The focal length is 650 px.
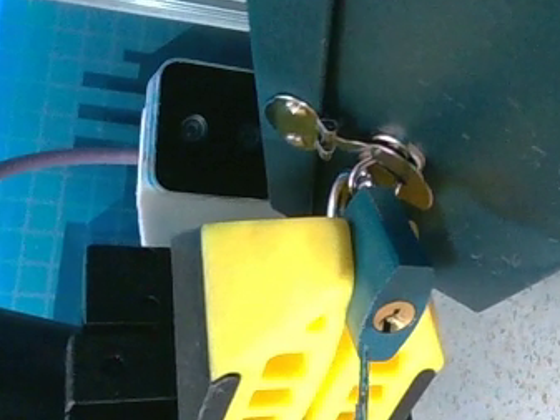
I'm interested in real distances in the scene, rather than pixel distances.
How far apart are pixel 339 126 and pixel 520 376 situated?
187mm

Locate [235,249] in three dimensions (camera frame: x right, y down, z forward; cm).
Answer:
(-0.9, 0.8, 13.1)

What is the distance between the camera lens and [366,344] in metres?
0.125

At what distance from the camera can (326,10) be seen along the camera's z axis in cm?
10.2

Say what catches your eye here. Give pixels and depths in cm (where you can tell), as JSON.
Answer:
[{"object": "thin silver key", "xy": [361, 410]}, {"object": "small blue padlock", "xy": [388, 261], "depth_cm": 11.5}]

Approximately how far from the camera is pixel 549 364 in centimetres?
24.9

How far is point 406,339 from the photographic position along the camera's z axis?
5.03 inches

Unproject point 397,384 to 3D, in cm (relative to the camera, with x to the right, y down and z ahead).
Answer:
(2.7, 4.0, 14.5)

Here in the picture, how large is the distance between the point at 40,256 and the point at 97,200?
0.094m

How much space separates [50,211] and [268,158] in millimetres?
718

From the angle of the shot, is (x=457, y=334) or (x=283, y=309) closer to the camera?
(x=283, y=309)

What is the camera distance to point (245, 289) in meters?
0.128

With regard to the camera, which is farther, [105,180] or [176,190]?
[105,180]

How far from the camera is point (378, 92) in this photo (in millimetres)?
117

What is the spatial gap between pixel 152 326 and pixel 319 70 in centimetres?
9.5

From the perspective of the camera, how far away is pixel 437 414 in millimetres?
356

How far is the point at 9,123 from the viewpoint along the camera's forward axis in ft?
2.736

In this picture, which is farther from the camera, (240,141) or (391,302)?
(240,141)
